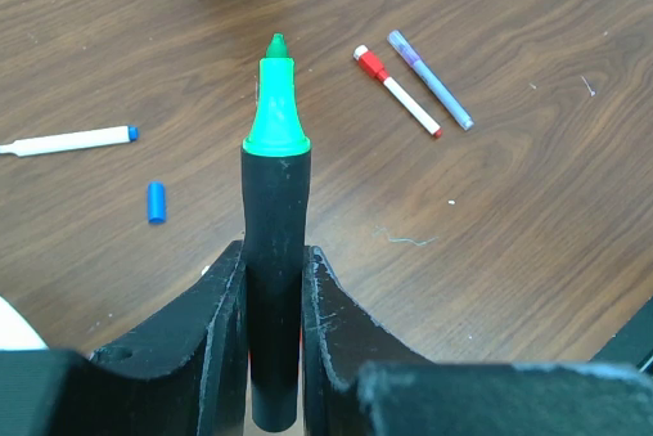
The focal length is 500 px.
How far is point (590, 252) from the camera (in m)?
0.429
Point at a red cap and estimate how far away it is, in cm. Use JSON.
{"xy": [369, 62], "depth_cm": 46.6}
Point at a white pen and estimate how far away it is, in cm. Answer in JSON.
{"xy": [118, 135], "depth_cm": 40.6}
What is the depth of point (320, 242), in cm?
40.0
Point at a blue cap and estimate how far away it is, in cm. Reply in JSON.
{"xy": [156, 188], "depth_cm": 39.0}
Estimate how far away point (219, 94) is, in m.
0.444
